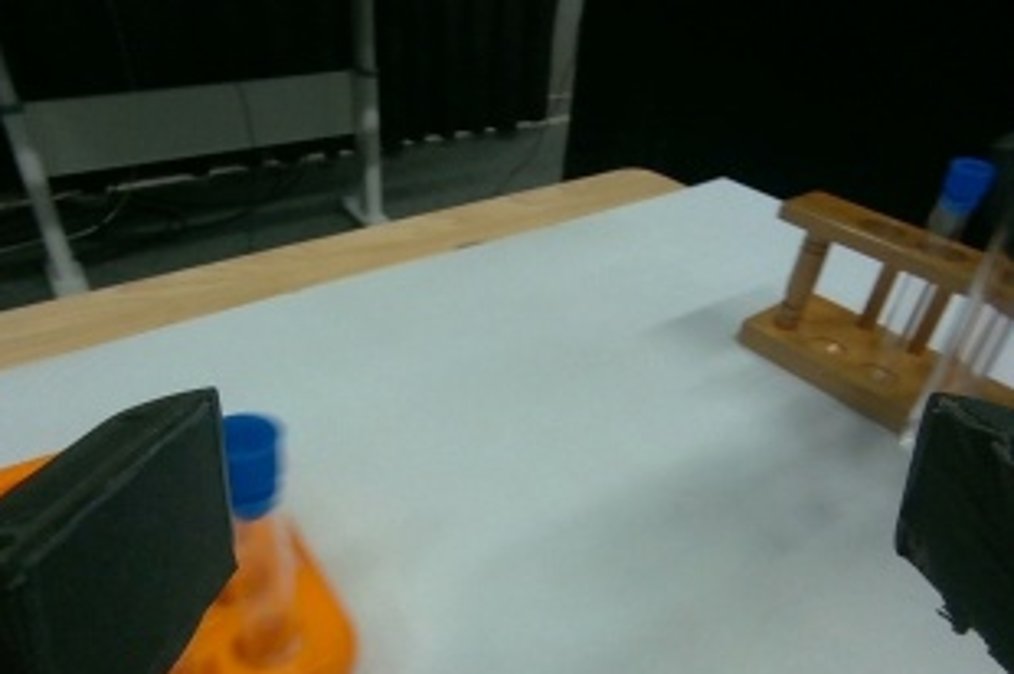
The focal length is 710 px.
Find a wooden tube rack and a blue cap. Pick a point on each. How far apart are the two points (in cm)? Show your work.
Wooden tube rack: at (825, 341), depth ≈ 39.1 cm
Blue cap: at (250, 430), depth ≈ 15.1 cm
Offset in the image plane ≈ 23.7 cm
Depth offset = 39.1 − 15.1 = 24.0 cm
Total distance = √(offset in the image plane² + depth offset²) = √(23.7² + 24.0²) = 33.7 cm
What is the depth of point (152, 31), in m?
1.701
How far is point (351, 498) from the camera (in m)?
0.294
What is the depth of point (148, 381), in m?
0.347
